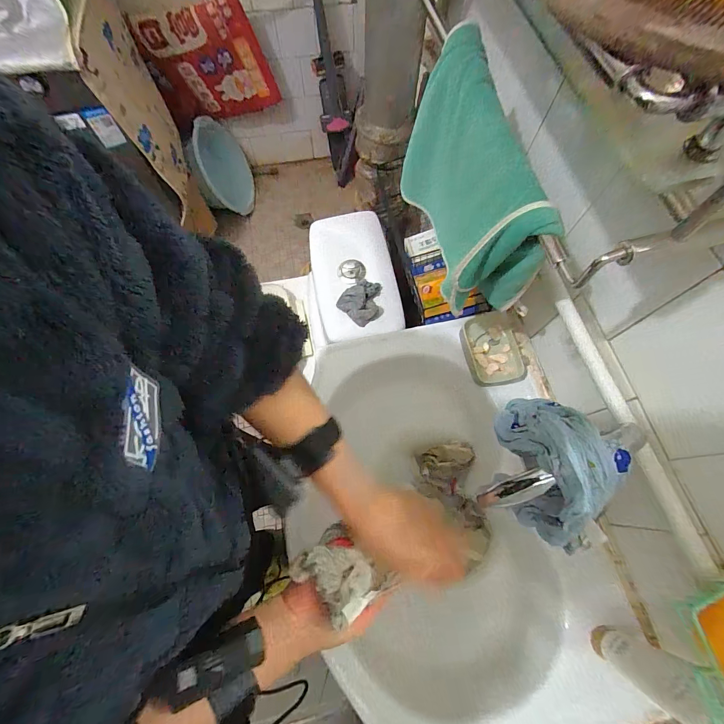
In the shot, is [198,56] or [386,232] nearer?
[386,232]

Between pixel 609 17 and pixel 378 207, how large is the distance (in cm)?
83.9

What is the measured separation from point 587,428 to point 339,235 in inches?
30.10

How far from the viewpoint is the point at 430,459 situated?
0.68 metres

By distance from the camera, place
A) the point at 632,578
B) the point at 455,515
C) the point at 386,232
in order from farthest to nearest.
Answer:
the point at 386,232
the point at 455,515
the point at 632,578

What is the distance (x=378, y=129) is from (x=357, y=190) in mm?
185

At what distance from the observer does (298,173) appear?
6.060 ft

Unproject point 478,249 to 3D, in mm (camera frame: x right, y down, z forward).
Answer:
(124, -120, 369)

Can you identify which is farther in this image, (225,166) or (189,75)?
(225,166)

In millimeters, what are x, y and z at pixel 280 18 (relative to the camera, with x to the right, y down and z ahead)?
(-306, -1298, 1304)

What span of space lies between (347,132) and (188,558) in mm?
1788

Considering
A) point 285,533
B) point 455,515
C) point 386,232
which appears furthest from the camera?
point 386,232

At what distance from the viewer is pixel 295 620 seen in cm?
32.8

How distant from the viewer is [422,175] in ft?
1.75

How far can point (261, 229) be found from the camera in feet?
5.75

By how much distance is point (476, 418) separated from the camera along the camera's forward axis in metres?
0.68

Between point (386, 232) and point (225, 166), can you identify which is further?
point (225, 166)

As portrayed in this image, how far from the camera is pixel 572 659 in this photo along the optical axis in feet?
1.55

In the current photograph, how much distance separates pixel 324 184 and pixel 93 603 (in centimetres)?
196.6

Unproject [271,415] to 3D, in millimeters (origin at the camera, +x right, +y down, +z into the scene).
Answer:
(-83, 49, 319)

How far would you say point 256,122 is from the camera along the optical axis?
162.0cm

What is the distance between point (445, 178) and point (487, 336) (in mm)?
280

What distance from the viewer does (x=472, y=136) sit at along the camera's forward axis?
384mm
